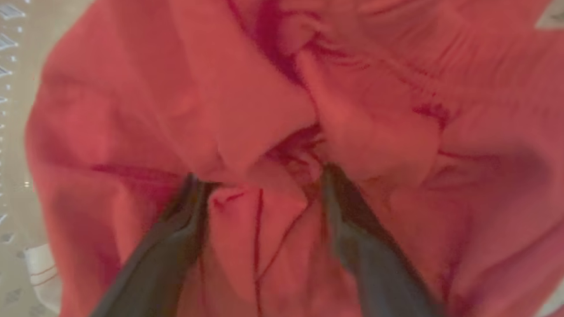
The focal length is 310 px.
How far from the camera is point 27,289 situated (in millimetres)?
154

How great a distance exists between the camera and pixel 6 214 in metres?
0.146

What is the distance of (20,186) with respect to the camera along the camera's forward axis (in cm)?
14.6

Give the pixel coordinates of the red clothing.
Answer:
[354, 77]

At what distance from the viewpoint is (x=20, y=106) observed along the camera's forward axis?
0.127 meters

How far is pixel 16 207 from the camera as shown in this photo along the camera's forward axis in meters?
0.148

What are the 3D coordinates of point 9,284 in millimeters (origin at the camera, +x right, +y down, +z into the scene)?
(-132, 62, 148)

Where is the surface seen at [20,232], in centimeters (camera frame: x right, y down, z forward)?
(-13.1, 3.7, 15.3)

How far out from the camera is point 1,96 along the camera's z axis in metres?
0.117

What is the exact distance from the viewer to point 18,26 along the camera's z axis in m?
0.106

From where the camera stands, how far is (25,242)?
156mm
